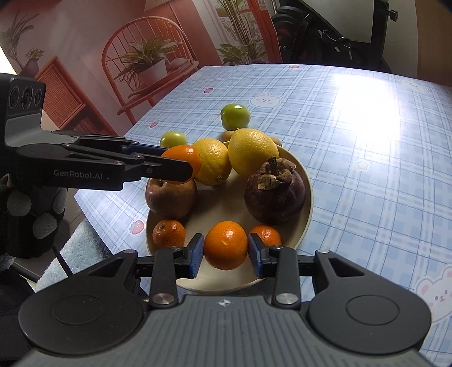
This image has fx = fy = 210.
Q1. After a quarter turn clockwise of the image, which of the mangosteen or the green fruit at (236, 116) lies closer to the right edge?
A1. the green fruit

Q2. Does moving the apple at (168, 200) a short way to the left in the image take it farther from the green fruit at (236, 116)?
A2. yes

Q3. If the apple were pushed sideways until it fit snugly against the green fruit at (236, 116), which way would it travel in the photo, left or right?
A3. right

Q4. If the camera fired its flash, would the green fruit at (236, 116) catch less of that light than the mangosteen?
A4. yes

Q5. Would the lens need a longer focus distance for the mangosteen than for the green fruit at (236, 116)?
A5. no

